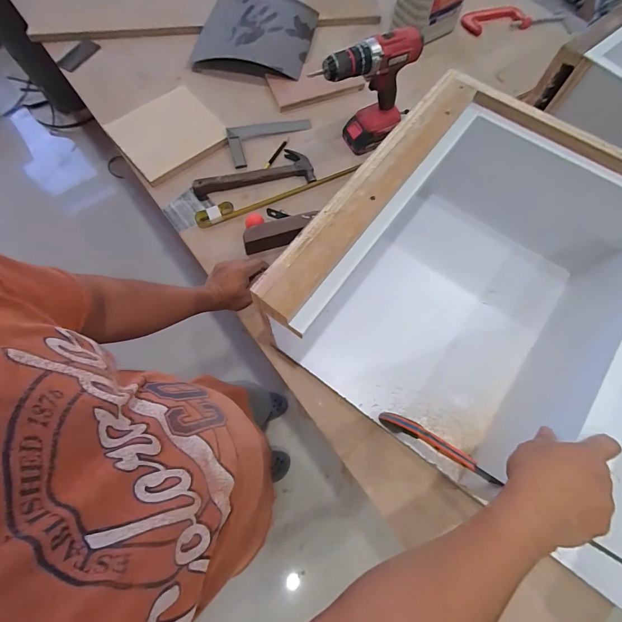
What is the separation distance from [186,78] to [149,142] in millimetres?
246

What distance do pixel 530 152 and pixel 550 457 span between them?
468 mm

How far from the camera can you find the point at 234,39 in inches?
35.30

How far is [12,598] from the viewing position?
0.165m

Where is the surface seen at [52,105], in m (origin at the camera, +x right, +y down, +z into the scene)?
(-1.514, -1.202, 1.983)

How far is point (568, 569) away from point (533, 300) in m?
0.437

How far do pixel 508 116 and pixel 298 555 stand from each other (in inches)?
51.42

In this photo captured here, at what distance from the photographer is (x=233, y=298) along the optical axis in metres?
0.613

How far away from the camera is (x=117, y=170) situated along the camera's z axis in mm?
1772

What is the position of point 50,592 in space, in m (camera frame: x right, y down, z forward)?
(-0.137, 0.148, 0.178)

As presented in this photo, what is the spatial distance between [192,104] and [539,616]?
3.857ft

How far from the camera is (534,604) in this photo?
1.636ft

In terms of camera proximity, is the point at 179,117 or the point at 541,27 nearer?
the point at 179,117

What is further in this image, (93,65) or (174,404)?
(93,65)

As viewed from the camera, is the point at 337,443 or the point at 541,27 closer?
the point at 337,443

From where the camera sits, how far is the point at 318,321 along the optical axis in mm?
629

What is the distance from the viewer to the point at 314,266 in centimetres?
41.3

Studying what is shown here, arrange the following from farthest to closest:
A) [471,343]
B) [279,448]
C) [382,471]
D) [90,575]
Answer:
[279,448]
[471,343]
[382,471]
[90,575]

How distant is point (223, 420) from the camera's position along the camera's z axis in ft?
1.297

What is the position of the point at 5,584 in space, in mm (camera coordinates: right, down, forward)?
(-150, 134, 166)

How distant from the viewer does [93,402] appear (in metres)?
0.259

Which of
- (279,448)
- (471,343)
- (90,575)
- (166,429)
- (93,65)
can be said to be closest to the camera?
(90,575)

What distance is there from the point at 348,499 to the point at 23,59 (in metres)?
2.557
